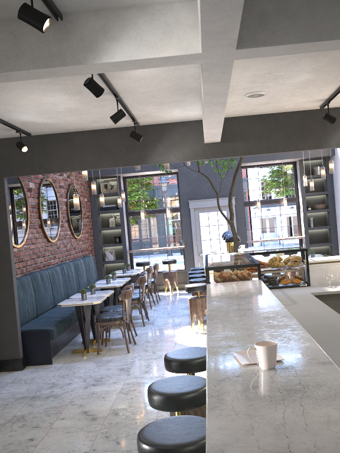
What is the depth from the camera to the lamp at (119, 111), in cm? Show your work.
Edges: (118, 98), (111, 120)
Actual size across the line of sight ≈ 21.7 cm
Size in the image = √((118 − 111)² + (120 − 98)²) = 23 px
Focal length ≈ 520 px
Distance from the camera = focal length × actual size / size in the image = 520 × 21.7 / 23 = 490.6 cm
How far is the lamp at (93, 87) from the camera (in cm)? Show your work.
Edges: (87, 78), (101, 95)
Actual size across the line of sight ≈ 16.6 cm
Size in the image = √((101 − 87)² + (95 − 78)²) = 22 px
Distance from the camera = focal length × actual size / size in the image = 520 × 16.6 / 22 = 392.4 cm
